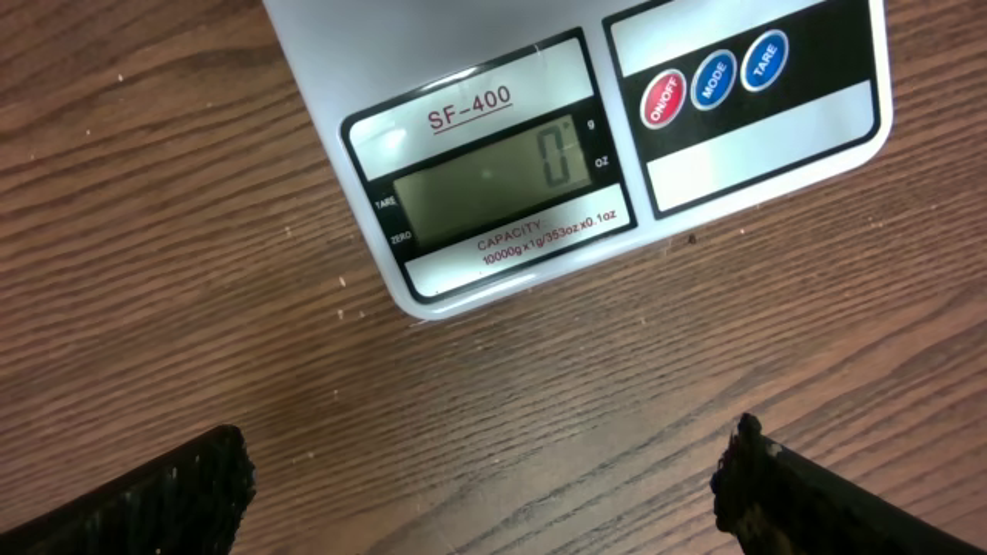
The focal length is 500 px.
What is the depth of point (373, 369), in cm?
16.6
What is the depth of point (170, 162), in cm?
15.2
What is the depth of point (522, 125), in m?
0.13
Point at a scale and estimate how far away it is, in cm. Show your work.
Location: (549, 130)
Endpoints: (330, 159), (867, 159)
Apparent size = 867 - 330 = 537 px
Actual size ≈ 15.2 cm
Depth = focal length · actual size / apparent size = 500 · 15.2 / 537 = 14.2 cm
